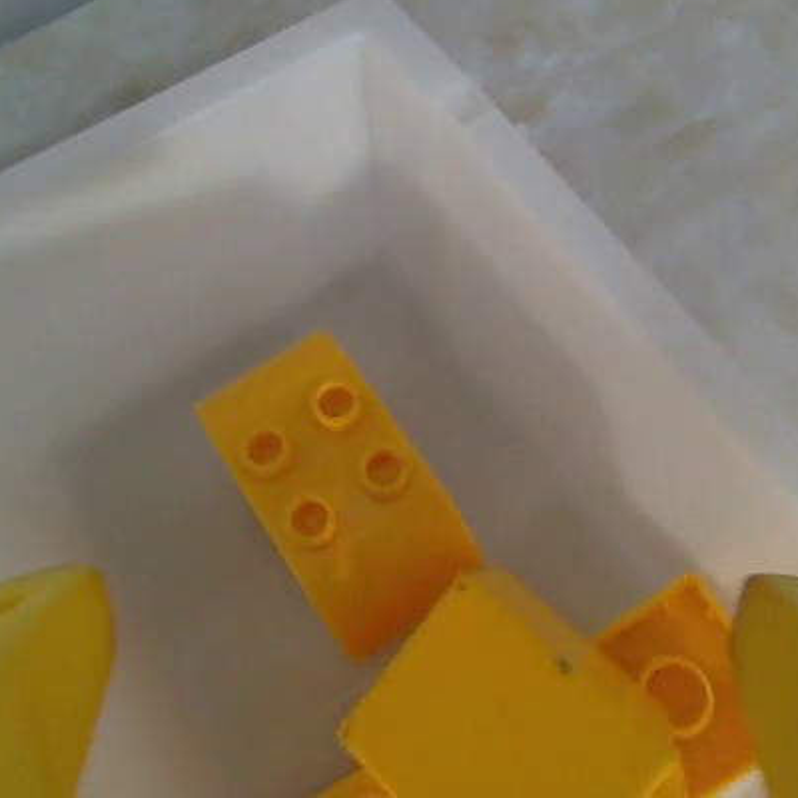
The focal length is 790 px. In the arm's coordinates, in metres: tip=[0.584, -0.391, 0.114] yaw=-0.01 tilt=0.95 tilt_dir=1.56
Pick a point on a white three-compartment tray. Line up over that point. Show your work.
White three-compartment tray: pixel (4, 358)
Where the gripper would land: (420, 645)
Gap right in the picture ≈ -0.081 m
Gap up in the picture ≈ 0.051 m
Picture right, in the arm's axes = (cos(yaw), sin(yaw)) = (cos(-0.01), sin(-0.01)) = (1.000, -0.010)
Picture up, in the arm's axes = (-sin(yaw), cos(yaw)) = (0.010, 1.000)
Move = gap right × picture right + gap up × picture up = -0.081 × (1.000, -0.010) + 0.051 × (0.010, 1.000) = (-0.080, 0.052) m
New position = tip + move = (0.584, -0.391) + (-0.080, 0.052) = (0.504, -0.339) m
Distance to move = √((-0.080)² + 0.052²) = 0.095 m
Lined up to begin with (within 0.02 m)? 0.095 ≥ 0.02, so no
